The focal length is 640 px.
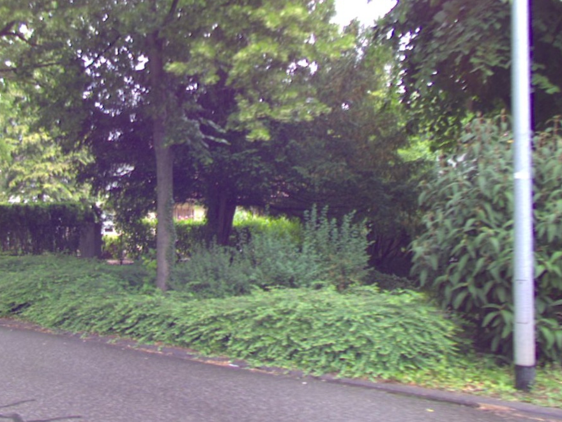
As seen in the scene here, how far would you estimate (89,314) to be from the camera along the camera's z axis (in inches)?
351

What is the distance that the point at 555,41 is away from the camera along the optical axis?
10817 mm

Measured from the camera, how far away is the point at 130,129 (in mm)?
14028

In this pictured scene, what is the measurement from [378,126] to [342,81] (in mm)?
1977

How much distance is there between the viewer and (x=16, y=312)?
9988 mm

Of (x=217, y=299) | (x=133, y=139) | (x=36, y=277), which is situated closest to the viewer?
(x=217, y=299)

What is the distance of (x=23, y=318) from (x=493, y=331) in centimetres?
678

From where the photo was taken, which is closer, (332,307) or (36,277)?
(332,307)

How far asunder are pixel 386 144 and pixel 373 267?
4697 mm

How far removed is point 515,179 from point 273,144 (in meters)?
6.41

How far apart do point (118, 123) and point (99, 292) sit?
5.48 meters

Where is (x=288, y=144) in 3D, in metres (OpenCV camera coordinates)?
(0.11, -1.27, 12.91)

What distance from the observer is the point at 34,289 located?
995 centimetres

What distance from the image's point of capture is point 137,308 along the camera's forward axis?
8.57 metres

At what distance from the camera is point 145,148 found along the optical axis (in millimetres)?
13925

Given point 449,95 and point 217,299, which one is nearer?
point 217,299

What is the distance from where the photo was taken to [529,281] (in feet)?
21.6

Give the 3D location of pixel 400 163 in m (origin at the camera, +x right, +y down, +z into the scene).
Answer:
(2.41, -0.97, 14.15)

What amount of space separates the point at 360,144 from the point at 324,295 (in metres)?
6.67

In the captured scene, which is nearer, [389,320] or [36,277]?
[389,320]

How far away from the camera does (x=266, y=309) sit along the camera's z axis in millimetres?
7759

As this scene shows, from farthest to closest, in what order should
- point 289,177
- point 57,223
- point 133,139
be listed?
point 57,223 > point 133,139 > point 289,177

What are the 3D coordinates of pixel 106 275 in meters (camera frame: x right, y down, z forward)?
(-2.90, 1.05, 10.32)
